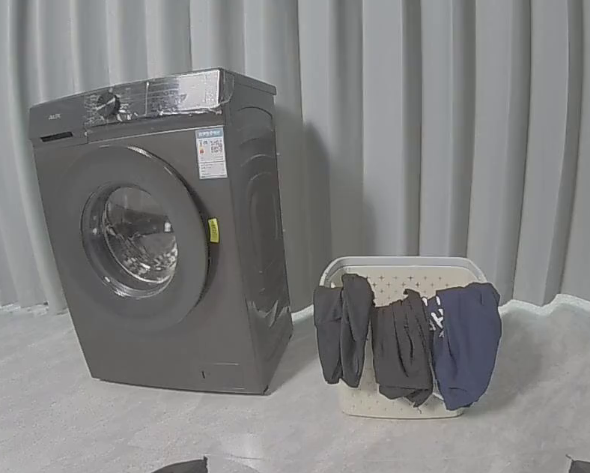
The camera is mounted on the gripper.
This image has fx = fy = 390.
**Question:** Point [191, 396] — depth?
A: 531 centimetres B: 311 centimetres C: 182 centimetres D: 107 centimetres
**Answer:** D

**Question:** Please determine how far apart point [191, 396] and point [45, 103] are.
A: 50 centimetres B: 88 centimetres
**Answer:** B

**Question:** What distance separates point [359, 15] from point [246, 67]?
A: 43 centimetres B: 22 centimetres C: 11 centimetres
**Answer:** A

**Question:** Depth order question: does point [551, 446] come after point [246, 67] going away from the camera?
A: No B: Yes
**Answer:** A

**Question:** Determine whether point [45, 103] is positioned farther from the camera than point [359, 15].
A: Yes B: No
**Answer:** B

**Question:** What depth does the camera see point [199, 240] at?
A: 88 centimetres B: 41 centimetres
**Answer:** A

